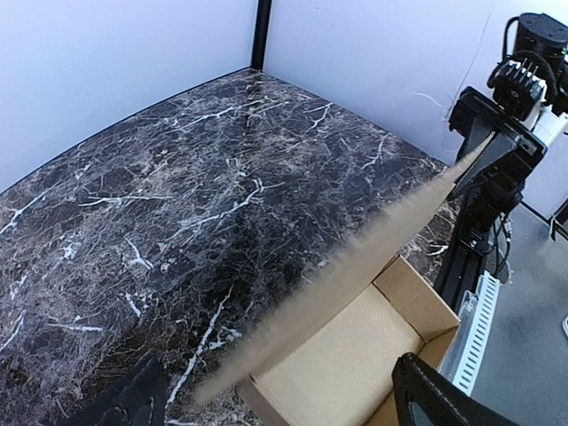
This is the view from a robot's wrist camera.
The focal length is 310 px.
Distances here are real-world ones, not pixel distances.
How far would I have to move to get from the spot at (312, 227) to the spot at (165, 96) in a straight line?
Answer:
533mm
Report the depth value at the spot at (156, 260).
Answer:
404mm
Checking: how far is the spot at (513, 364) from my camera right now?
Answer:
344mm
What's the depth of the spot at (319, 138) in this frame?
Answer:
649mm
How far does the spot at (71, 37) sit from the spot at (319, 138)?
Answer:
566mm
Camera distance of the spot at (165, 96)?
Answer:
718mm
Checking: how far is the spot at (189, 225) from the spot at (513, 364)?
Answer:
570mm
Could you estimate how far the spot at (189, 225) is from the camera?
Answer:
451mm
